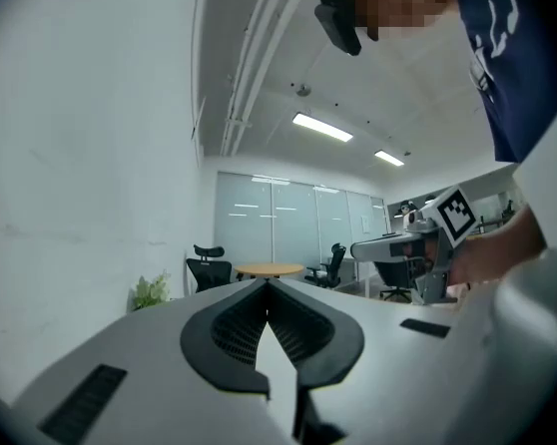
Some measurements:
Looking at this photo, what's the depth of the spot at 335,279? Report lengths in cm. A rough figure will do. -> Somewhere near 263 cm.
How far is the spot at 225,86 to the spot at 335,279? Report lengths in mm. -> Around 3781 mm, point to point.
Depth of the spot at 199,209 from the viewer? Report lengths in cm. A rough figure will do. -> Depth: 230 cm.
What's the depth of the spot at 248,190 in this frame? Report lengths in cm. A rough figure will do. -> Depth: 276 cm.
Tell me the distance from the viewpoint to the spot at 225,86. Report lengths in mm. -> Depth: 1714 mm.
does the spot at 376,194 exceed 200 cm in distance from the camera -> Yes.
